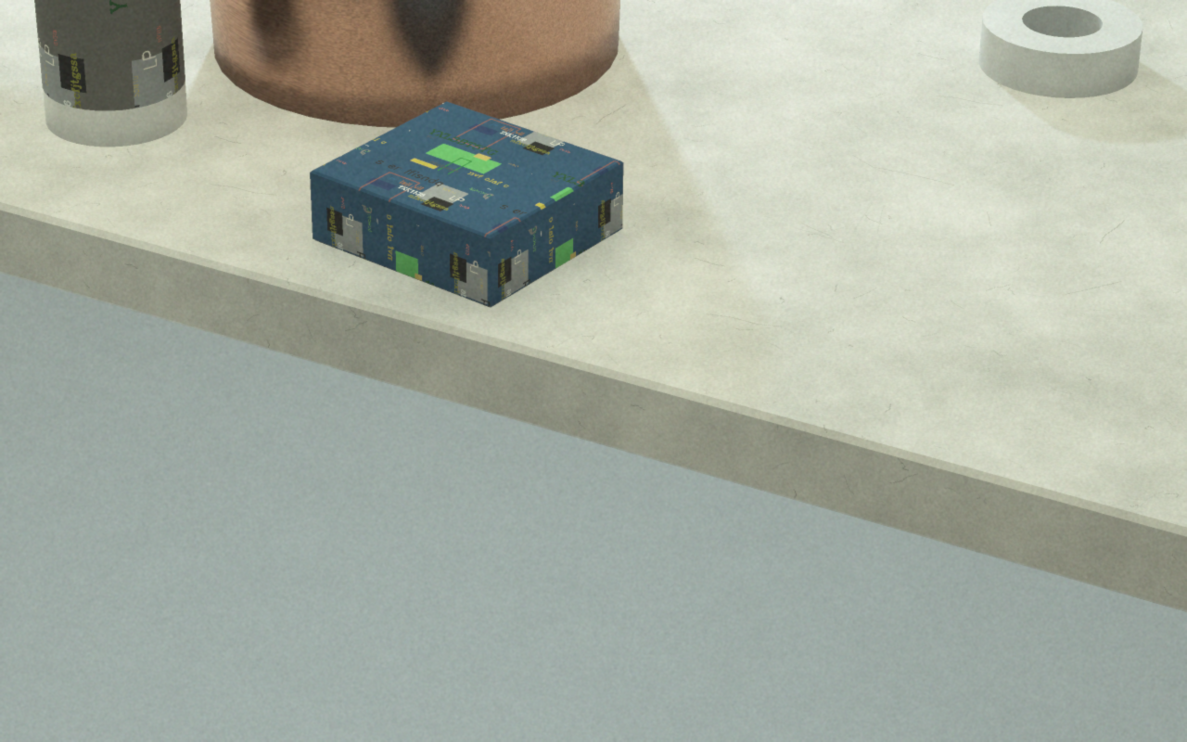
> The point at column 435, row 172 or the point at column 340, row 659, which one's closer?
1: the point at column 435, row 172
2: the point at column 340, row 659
1
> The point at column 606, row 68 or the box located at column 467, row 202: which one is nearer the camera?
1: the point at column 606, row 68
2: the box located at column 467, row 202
2
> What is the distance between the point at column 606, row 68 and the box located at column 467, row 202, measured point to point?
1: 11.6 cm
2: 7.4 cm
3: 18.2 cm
3
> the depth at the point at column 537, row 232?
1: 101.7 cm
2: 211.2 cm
1
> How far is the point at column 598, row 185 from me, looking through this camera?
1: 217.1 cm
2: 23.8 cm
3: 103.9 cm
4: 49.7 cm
3
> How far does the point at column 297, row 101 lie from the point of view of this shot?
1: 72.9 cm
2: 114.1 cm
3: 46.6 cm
2
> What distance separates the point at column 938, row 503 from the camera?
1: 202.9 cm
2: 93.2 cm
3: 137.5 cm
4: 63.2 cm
2
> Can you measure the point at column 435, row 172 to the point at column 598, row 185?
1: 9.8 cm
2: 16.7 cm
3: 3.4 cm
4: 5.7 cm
4
